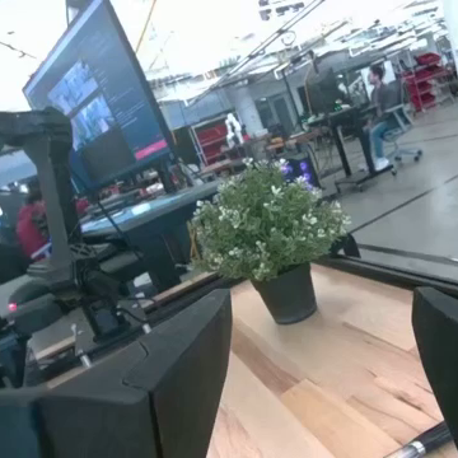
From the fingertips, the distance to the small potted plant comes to 39.3 cm.
